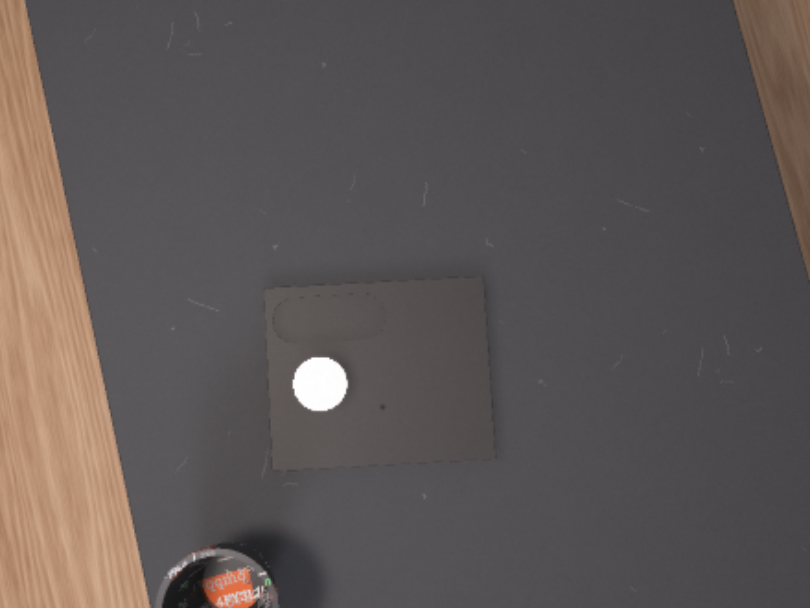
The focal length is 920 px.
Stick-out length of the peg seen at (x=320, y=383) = 0.4 inches
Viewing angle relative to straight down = 4°
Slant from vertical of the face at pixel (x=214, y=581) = 89°
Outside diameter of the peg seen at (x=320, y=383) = 1.6 inches
